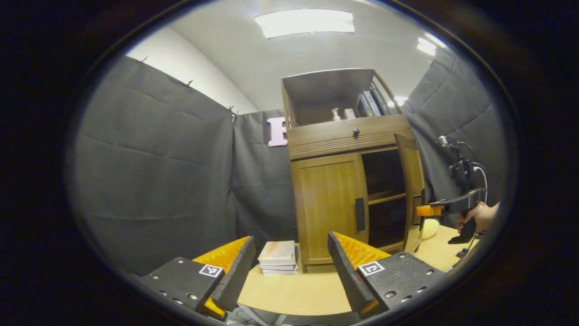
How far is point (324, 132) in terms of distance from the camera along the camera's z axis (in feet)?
1.924

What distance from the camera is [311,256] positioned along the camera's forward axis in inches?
20.43

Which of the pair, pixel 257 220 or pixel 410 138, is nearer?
pixel 410 138

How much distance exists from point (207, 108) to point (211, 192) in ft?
2.768

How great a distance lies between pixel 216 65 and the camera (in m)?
1.514

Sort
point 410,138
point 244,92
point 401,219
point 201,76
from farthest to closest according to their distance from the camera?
point 244,92, point 201,76, point 401,219, point 410,138

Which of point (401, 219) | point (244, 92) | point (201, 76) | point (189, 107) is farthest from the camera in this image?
point (244, 92)

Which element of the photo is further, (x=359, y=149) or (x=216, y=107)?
(x=216, y=107)

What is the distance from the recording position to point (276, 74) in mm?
1846

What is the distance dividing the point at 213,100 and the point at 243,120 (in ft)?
1.370

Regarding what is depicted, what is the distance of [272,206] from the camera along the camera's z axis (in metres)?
1.240

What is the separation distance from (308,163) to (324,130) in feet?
0.575

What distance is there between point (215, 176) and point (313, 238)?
92.6 centimetres

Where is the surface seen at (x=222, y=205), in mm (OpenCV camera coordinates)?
(-554, 376, 1079)

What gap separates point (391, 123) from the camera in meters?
0.514

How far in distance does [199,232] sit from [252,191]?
0.643 m

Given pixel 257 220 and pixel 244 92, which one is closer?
pixel 257 220

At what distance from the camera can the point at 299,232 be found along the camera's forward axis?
54.6cm

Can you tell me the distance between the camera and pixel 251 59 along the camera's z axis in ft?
4.933

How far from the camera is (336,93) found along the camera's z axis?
0.879 meters

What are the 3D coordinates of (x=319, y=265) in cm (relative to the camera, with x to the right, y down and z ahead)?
(14.5, 52.9, 51.7)

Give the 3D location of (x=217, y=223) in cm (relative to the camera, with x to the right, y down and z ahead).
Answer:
(-56.5, 52.3, 96.3)

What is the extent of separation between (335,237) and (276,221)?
3.919ft
